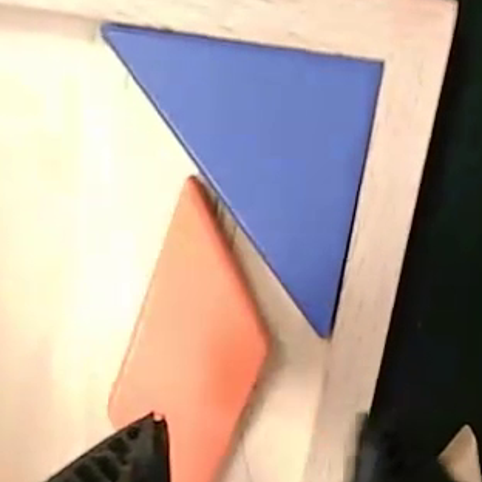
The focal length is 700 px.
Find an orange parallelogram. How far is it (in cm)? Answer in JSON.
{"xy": [195, 357], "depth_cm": 15.1}
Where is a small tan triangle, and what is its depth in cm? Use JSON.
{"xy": [461, 459], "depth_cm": 15.3}
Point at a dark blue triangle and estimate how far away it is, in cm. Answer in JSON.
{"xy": [271, 125], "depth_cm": 13.5}
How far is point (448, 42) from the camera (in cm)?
12.5
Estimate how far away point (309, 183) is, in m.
0.138
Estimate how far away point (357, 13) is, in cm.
12.6
